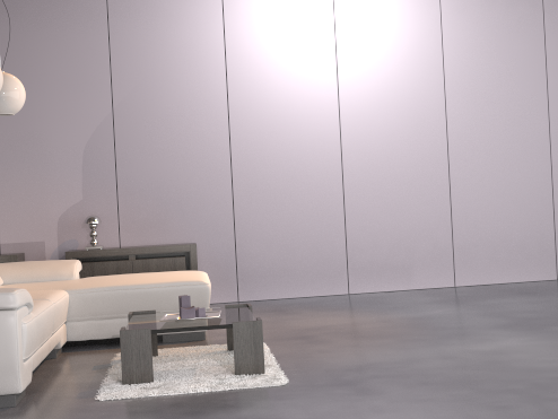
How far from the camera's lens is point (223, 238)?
8975 millimetres

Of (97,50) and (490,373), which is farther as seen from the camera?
(97,50)

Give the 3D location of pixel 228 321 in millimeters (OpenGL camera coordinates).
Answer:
(-255, -576, -5196)

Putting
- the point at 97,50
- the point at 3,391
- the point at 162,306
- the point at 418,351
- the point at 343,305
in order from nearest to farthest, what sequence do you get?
the point at 3,391 < the point at 418,351 < the point at 162,306 < the point at 343,305 < the point at 97,50

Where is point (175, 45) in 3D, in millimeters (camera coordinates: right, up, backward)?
(-905, 1446, -8933)

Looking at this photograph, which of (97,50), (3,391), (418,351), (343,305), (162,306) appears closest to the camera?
(3,391)

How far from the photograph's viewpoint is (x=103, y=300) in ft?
21.3

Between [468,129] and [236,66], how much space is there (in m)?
2.21

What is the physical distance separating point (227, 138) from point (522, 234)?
2880mm

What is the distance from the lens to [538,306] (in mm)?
7273

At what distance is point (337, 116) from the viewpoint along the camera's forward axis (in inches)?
357

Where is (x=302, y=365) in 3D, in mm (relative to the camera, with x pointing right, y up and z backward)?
(125, -827, -5322)

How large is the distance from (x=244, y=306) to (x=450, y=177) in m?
3.83

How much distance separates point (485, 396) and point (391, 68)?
5356 millimetres

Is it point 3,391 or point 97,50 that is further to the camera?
point 97,50

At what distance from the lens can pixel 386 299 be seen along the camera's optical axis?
8416mm

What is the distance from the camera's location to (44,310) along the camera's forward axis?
536 centimetres

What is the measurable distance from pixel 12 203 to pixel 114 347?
9.06 ft

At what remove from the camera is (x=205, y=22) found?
8956 mm

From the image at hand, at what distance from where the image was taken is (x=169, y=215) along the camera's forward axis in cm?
893

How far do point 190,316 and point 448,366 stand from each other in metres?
1.37

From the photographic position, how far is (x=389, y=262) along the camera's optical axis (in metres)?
9.12
